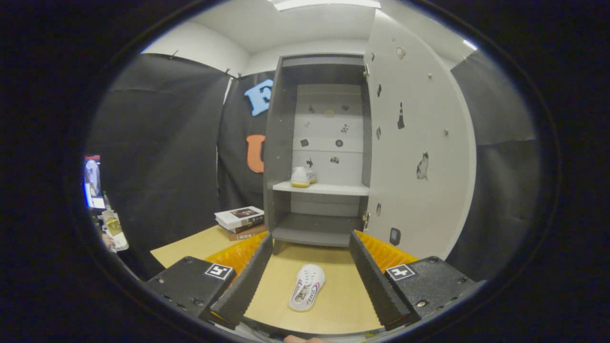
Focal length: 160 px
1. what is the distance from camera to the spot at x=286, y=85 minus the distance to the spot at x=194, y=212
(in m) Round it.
-0.28 meters
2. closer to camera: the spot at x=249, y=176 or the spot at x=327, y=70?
the spot at x=327, y=70
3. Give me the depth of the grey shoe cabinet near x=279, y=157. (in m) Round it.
0.60 meters
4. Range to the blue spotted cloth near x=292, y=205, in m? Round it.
blue spotted cloth not found
